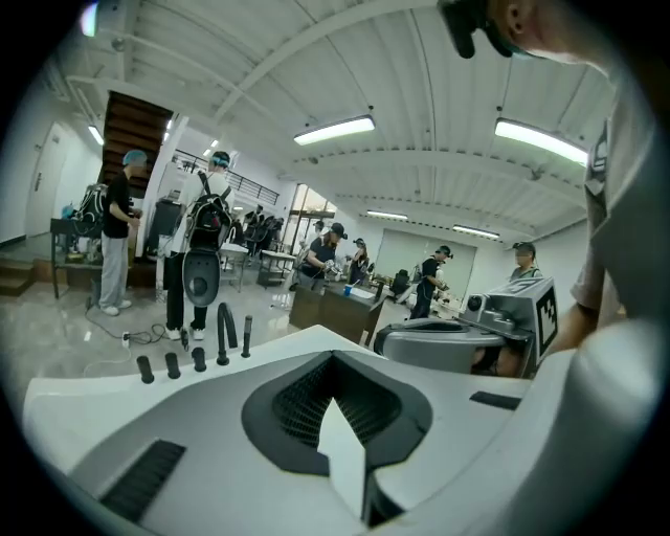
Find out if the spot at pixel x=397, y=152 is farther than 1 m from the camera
Yes
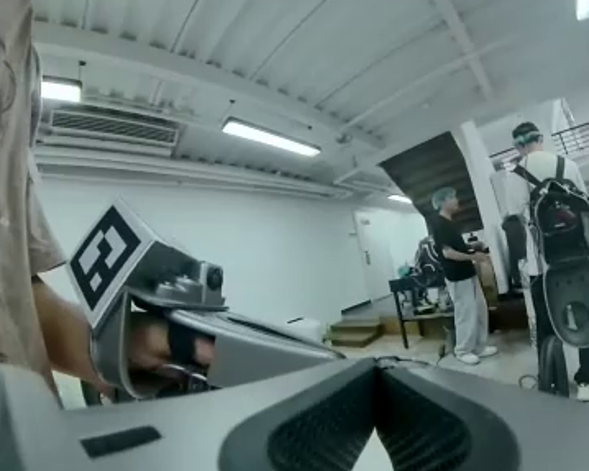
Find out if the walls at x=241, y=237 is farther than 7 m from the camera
No
